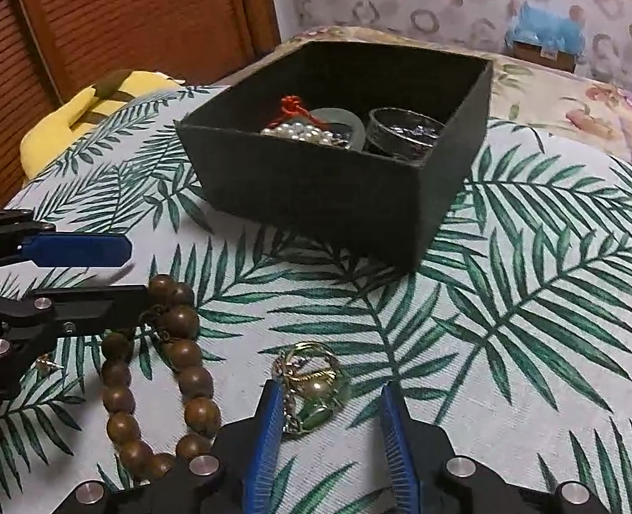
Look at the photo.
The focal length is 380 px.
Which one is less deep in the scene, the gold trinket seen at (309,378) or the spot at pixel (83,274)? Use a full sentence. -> The gold trinket seen at (309,378) and the spot at pixel (83,274) differ in depth, and the closer of them is the gold trinket seen at (309,378).
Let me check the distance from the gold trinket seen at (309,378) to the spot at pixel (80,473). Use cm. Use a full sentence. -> The estimated distance from the spot at pixel (80,473) to the gold trinket seen at (309,378) is 10.9 cm.
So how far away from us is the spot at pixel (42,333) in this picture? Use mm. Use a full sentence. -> The spot at pixel (42,333) lies at roughly 105 mm from the camera.
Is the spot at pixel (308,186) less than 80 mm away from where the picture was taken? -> no
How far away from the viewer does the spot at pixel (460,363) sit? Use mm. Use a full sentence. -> Seen from the camera, the spot at pixel (460,363) lies at a depth of 131 mm.
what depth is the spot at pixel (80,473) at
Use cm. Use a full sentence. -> The distance from the camera to the spot at pixel (80,473) is 12.1 cm.
